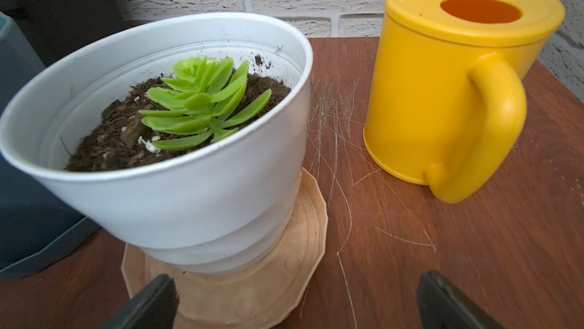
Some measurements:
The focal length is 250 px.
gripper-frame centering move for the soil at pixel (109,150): 3.5 in left / 1.3 in up
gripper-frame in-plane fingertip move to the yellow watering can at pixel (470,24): 3.5 in right / 3.2 in up
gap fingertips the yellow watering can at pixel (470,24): 5.7 in
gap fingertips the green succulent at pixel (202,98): 3.3 in
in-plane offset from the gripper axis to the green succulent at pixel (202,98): 1.8 in left / 2.1 in up
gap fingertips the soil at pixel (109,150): 4.0 in
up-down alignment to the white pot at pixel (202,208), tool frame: 1.2 in up
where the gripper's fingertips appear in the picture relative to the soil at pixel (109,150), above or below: below
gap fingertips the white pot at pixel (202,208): 1.8 in
